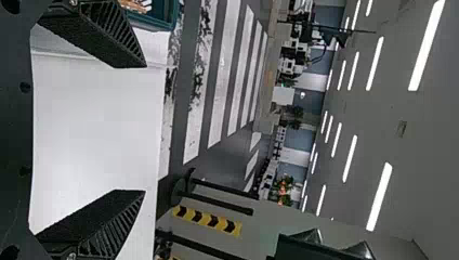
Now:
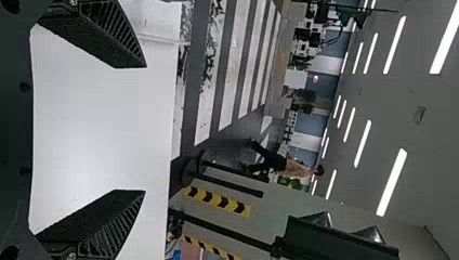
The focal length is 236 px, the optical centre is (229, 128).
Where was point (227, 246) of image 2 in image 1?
out of view
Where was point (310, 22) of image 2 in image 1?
[295, 41]
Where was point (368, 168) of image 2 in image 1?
[356, 182]
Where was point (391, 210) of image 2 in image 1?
[380, 225]
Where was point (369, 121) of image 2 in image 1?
[355, 136]
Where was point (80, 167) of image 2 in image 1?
[63, 193]
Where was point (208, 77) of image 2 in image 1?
[197, 95]
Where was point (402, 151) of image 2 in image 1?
[387, 165]
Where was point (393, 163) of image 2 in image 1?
[380, 177]
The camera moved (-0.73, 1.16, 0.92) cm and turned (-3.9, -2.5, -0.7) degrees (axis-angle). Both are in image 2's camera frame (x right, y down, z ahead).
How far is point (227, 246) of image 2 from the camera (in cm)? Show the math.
In image 1: out of view, so can't triangulate
Depth by eye ≈ 267.1 cm
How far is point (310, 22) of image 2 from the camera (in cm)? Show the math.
In image 1: (295, 41)
Lens distortion: small
Corrected for the turn = (295, 41) rotated by (3.9, 2.5, 0.7) degrees = (310, 22)
Disparity in x = 310 − 310 = 0 px, too small to triangulate
Depth by eye ≈ 812.6 cm
